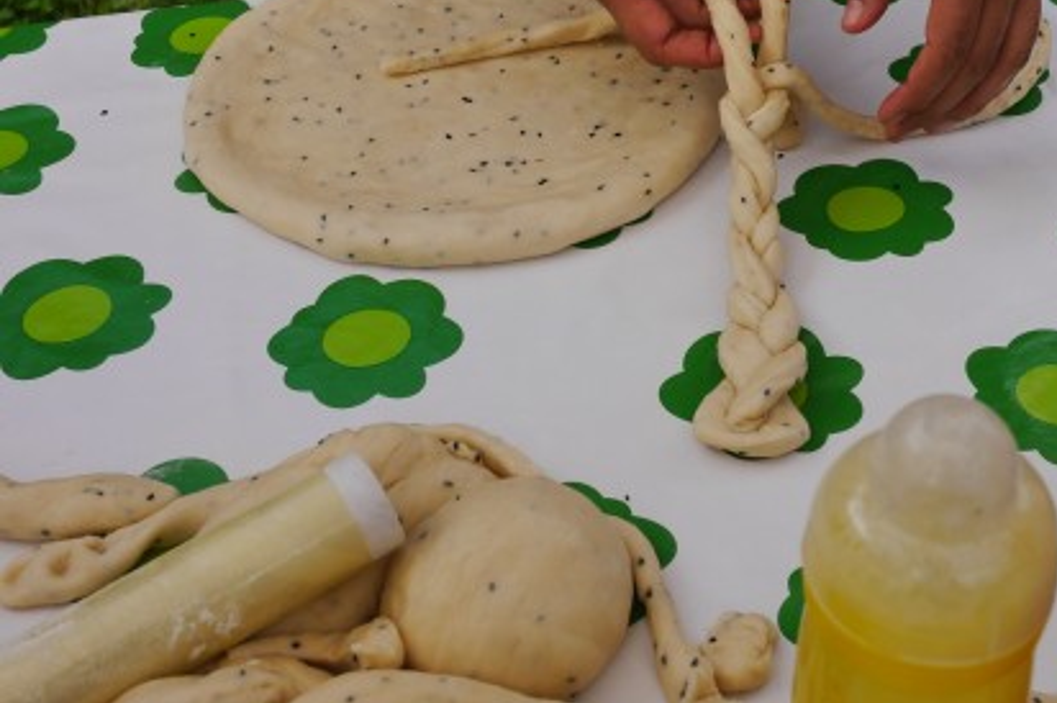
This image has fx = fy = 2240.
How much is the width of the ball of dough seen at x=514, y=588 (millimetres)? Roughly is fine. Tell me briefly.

That'd be about 84 mm.

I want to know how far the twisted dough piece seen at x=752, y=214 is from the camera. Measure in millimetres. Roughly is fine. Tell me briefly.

About 914 mm from the camera.

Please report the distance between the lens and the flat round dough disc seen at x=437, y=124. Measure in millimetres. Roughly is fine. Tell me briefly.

Maybe 994 mm.

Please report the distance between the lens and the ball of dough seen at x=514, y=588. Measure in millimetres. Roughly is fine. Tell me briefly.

Somewhere near 749 mm.

